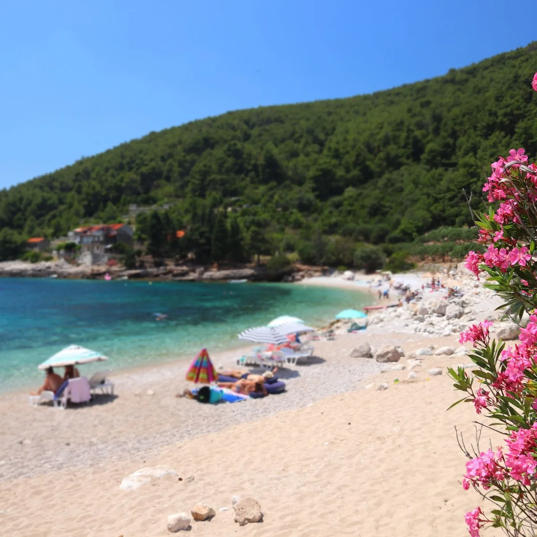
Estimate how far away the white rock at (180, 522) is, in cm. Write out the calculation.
Edges: (167, 522), (190, 522)
True span ≈ 24.4 cm
Apparent span = 190 − 167 = 23 px
Focal length ≈ 420 px
Depth = focal length × true span / apparent span = 420 × 24.4 / 23 = 445.6 cm
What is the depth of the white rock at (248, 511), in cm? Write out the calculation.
Edges: (234, 516), (263, 516)
True span ≈ 30.0 cm
Apparent span = 263 − 234 = 29 px
Depth = focal length × true span / apparent span = 420 × 30.0 / 29 = 434.5 cm
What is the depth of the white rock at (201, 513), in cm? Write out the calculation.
Edges: (190, 512), (215, 512)
True span ≈ 26.4 cm
Apparent span = 215 − 190 = 25 px
Depth = focal length × true span / apparent span = 420 × 26.4 / 25 = 443.5 cm
